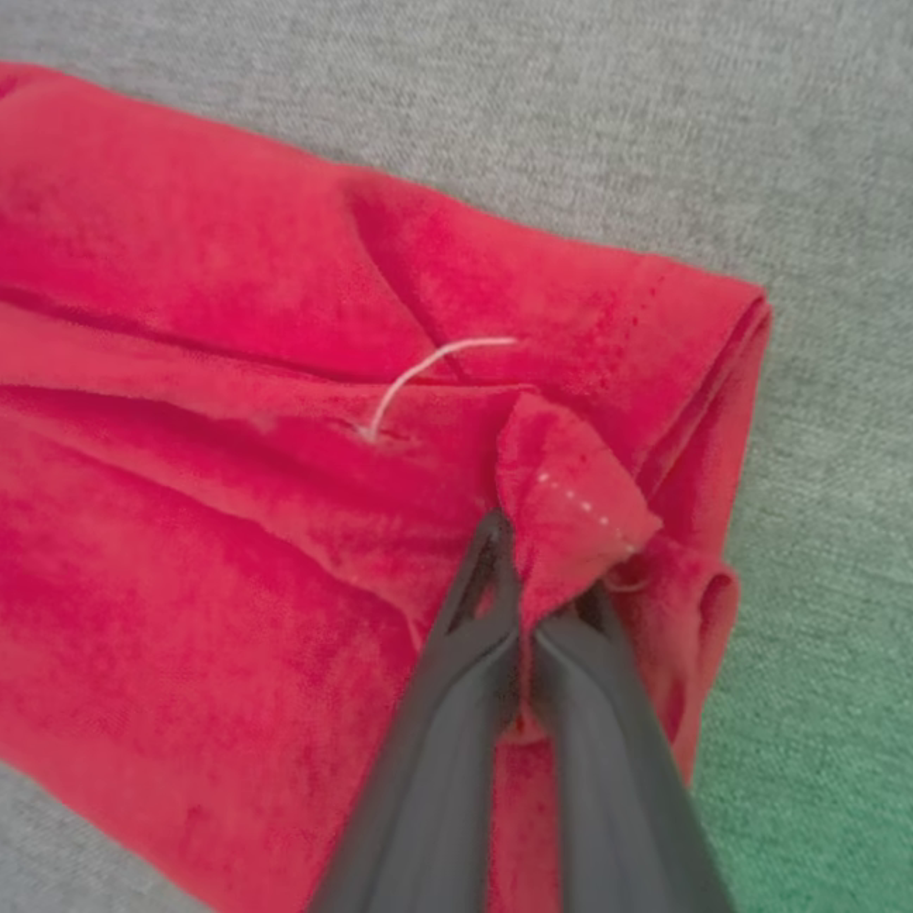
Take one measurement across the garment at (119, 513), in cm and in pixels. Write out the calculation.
Actual span ≈ 11.1 cm
Endpoints: (38, 779), (236, 130)
Apparent span = √((236 - 38)² + (779 - 130)²) = 679 px
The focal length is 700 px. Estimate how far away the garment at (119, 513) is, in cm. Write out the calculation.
Distance from the camera = focal length × actual span / apparent span = 700 × 11.1 / 679 = 11.4 cm
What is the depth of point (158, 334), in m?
0.112
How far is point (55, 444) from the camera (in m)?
0.117
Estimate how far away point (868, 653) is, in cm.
10.2
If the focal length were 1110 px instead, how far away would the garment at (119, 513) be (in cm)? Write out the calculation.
Distance from the camera = focal length × actual span / apparent span = 1110 × 11.1 / 679 = 18.1 cm
